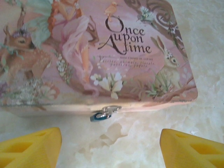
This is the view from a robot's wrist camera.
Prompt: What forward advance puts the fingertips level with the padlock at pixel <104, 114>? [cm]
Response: 6.3 cm

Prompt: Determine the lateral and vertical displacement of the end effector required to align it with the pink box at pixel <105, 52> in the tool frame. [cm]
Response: left 0.7 cm and up 3.4 cm

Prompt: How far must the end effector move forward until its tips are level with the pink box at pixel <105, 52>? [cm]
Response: 9.6 cm

